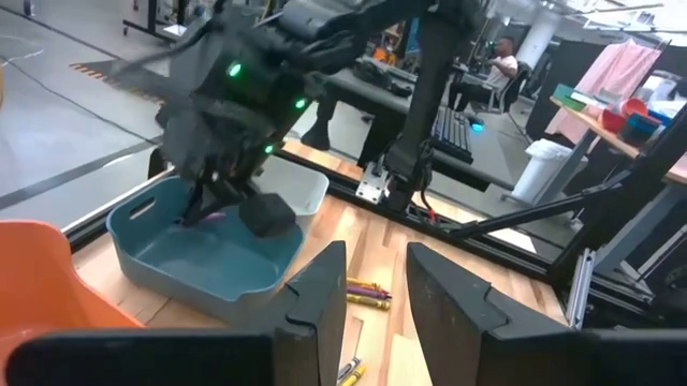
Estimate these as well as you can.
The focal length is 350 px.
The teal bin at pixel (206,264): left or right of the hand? left
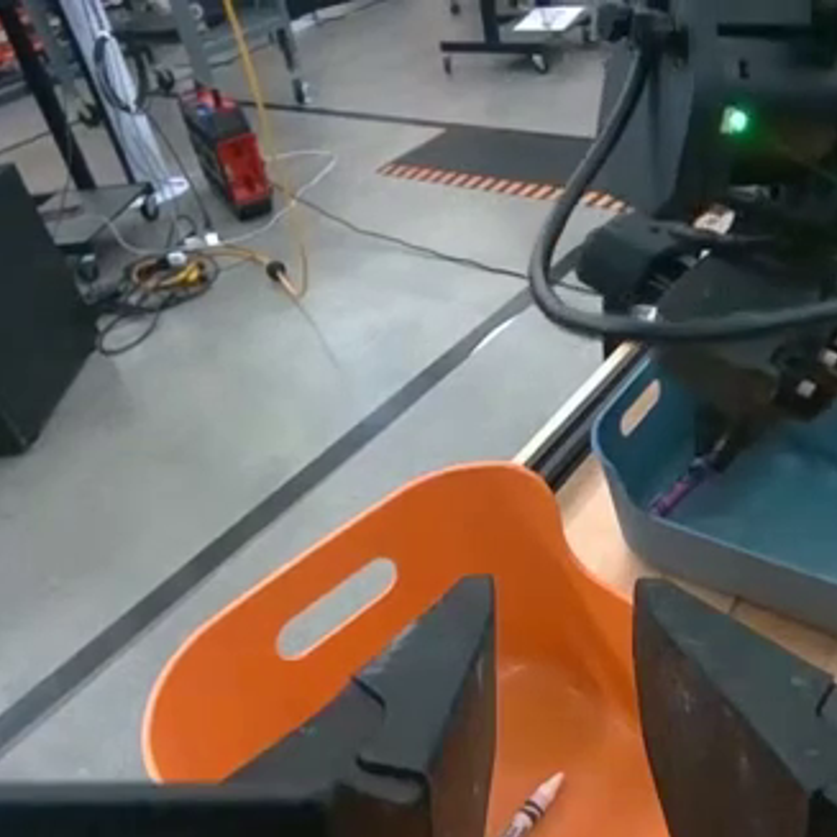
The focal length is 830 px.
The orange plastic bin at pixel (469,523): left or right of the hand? left
